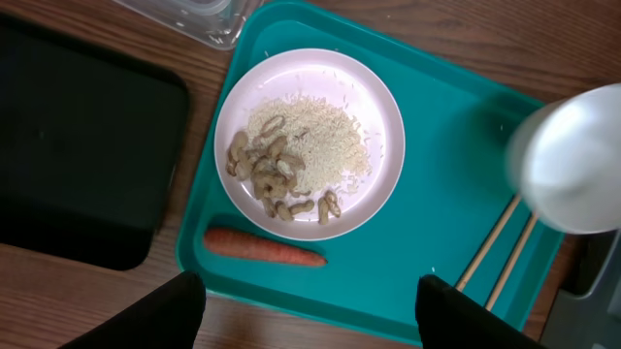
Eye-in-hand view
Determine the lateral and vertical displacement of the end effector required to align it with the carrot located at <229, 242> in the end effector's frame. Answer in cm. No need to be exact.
8 to the left, 12 down

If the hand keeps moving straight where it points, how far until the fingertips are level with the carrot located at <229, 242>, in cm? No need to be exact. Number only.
17

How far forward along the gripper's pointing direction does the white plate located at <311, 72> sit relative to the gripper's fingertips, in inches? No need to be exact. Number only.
10

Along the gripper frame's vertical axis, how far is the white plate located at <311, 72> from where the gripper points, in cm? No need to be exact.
3 up

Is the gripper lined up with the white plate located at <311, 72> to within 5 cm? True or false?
true

